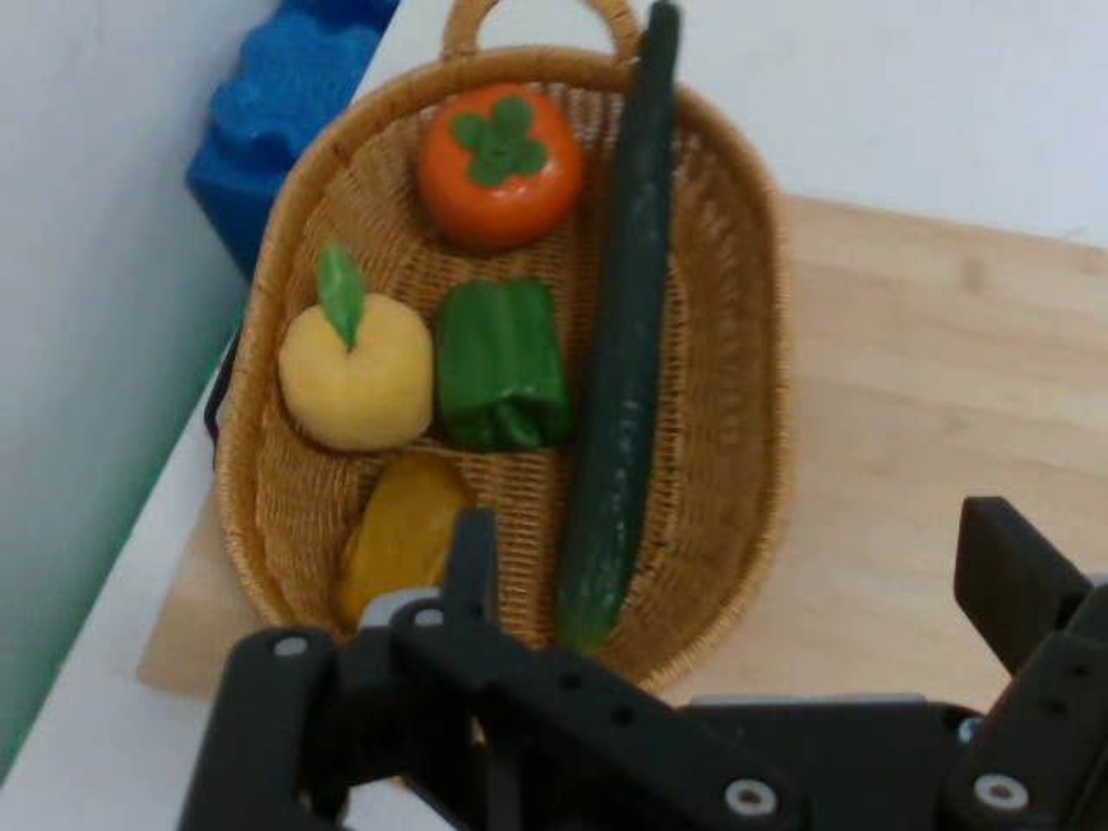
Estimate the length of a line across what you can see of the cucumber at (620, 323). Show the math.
Actual size: about 3.4 cm
Endpoints: (595, 320), (662, 330)
Size in the image = sqrt((662 - 595)^2 + (330 - 320)^2) = 68 px
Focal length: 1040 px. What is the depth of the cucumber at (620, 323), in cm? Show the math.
Depth = focal length * actual size / size in the image = 1040 * 3.4 / 68 = 52.0 cm
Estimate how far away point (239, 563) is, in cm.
45.8
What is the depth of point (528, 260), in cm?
59.5
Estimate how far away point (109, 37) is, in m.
0.66
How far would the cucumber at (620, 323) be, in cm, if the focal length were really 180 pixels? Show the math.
Depth = focal length * actual size / size in the image = 180 * 3.4 / 68 = 9.0 cm
